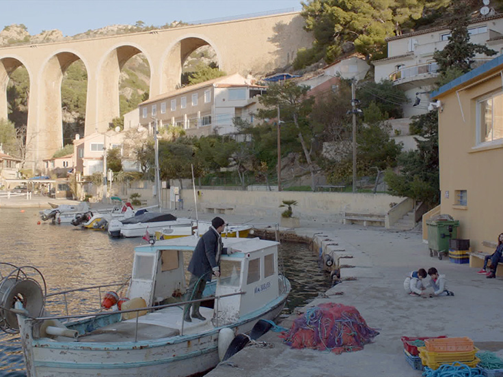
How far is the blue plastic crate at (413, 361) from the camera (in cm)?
599.2
